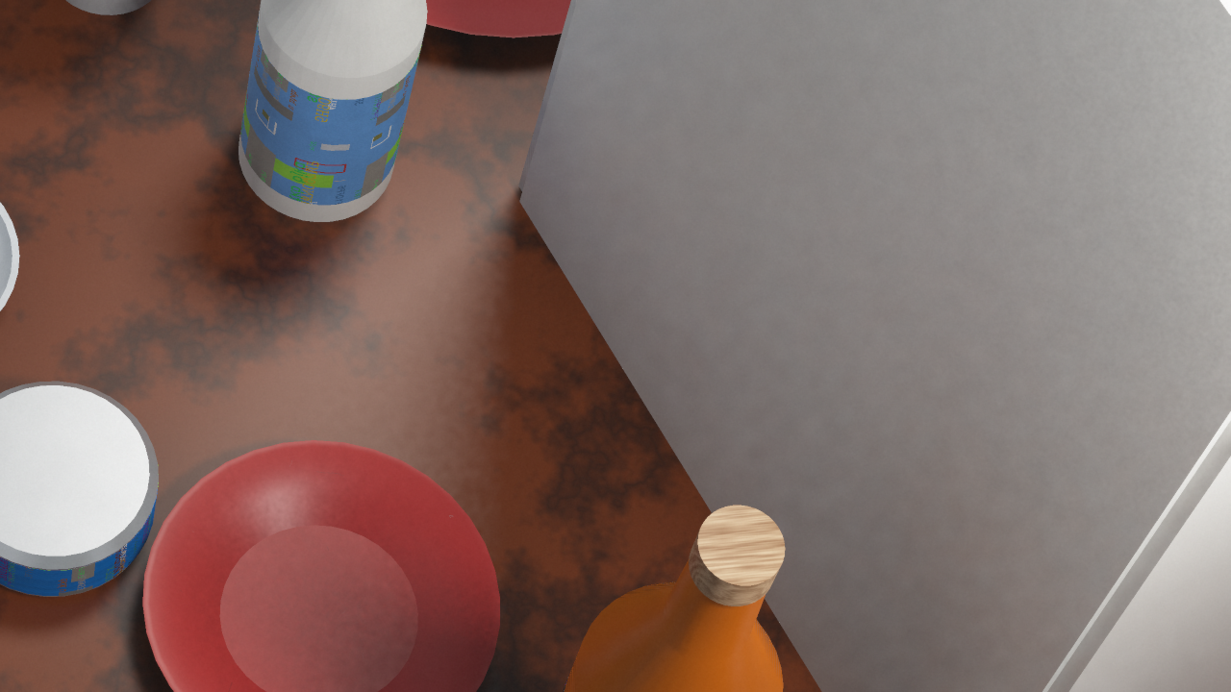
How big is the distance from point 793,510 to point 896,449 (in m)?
0.117

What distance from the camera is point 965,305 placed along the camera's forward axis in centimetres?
136.7

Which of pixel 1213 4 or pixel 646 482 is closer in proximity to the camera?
pixel 1213 4

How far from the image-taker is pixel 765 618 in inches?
64.22

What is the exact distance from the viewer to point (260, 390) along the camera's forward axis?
164.2 centimetres

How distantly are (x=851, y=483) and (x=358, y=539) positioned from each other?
225 millimetres

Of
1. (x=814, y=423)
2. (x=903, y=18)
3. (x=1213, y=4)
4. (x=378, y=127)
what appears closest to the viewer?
(x=1213, y=4)

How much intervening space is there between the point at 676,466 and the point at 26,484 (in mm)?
279

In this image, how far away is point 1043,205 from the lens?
128.8 cm

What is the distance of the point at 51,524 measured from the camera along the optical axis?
1559 millimetres

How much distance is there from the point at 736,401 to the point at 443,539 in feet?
0.448

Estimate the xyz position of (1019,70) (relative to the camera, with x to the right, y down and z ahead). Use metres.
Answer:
(0.132, -0.090, 1.267)

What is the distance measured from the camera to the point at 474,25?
5.647 feet

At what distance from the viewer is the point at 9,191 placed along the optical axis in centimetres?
166.7

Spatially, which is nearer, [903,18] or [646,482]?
[903,18]

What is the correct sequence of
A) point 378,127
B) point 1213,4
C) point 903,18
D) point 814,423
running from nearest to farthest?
point 1213,4 → point 903,18 → point 814,423 → point 378,127

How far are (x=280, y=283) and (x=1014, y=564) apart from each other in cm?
40.0

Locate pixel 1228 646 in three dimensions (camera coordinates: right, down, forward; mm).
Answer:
(237, 116, 1502)

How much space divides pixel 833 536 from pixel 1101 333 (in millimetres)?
282

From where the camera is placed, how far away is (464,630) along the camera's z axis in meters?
1.591

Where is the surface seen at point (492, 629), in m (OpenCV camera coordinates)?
(-0.050, 0.116, 1.588)

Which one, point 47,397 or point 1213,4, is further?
point 47,397

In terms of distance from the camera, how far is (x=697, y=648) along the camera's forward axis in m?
1.346
